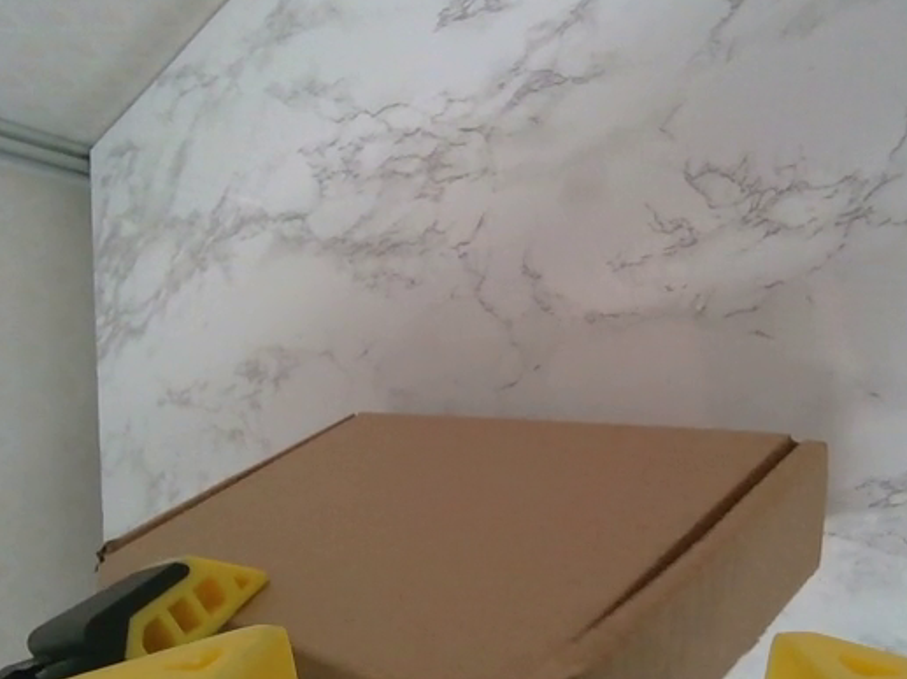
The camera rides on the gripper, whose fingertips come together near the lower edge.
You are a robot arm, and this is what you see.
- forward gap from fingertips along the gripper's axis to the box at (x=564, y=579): 87 mm
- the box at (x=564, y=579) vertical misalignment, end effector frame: 57 mm down
